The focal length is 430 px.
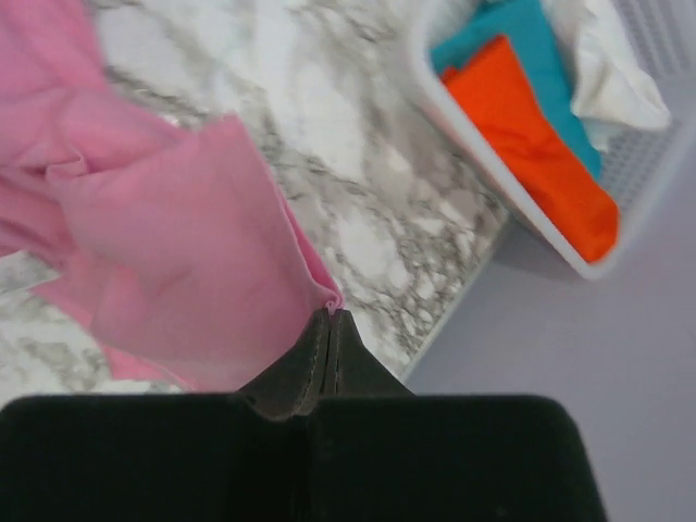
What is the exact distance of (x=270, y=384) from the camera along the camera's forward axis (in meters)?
0.08

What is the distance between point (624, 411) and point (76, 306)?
45.6cm

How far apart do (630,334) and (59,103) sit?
1.617 feet

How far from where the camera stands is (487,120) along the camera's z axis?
0.38 m

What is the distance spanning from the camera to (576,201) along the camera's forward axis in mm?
416

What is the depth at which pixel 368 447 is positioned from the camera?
3.2 cm

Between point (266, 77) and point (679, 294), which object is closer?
point (266, 77)

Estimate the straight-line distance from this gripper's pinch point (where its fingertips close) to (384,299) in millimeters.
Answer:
306

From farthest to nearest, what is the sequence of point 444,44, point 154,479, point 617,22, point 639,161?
point 639,161 > point 617,22 > point 444,44 > point 154,479

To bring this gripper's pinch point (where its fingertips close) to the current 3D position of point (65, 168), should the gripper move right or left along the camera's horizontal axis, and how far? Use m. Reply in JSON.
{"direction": "left", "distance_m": 0.157}

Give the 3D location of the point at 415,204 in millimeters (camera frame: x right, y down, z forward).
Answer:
(67, -60, 441)

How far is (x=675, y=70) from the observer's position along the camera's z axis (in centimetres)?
45.5

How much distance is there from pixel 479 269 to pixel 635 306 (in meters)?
0.17

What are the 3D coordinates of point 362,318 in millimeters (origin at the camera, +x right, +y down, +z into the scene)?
(12, 57, 445)

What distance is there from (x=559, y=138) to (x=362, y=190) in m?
0.20

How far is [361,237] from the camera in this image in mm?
419

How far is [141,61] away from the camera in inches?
11.68

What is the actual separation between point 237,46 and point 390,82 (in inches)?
5.56

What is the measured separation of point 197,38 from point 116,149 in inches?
4.76

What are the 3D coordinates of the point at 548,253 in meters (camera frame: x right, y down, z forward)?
(0.239, -0.011, 0.513)

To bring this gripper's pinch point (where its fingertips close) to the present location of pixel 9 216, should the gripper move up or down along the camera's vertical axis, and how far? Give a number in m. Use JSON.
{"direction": "up", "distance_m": 0.049}

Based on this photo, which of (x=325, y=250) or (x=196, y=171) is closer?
(x=196, y=171)

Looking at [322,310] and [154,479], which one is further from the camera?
[322,310]

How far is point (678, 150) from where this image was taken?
1.505ft

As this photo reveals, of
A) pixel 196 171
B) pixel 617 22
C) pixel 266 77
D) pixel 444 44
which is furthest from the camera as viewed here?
pixel 617 22

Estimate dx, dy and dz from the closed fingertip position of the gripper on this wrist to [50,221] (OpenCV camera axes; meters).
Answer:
(-0.183, -0.046, 0.117)

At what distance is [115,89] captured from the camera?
0.29 metres
